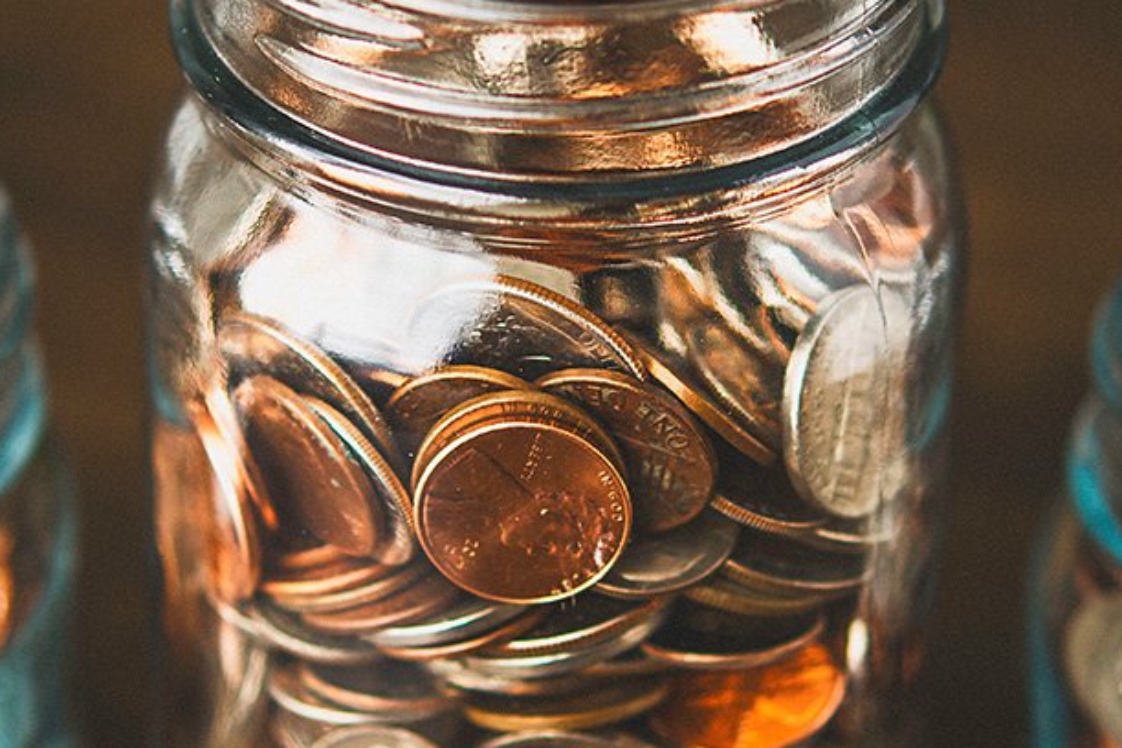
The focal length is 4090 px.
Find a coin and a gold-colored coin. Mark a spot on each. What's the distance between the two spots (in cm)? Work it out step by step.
Coin: at (849, 402), depth ≈ 36.7 cm
Gold-colored coin: at (519, 510), depth ≈ 35.3 cm
Offset in the image plane ≈ 3.1 cm
Depth offset = 36.7 − 35.3 = 1.4 cm
Straight-line distance = √(offset in the image plane² + depth offset²) = √(3.1² + 1.4²) = 3.4 cm
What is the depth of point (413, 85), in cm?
35.1
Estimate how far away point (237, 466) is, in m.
0.371
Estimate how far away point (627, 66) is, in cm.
35.4
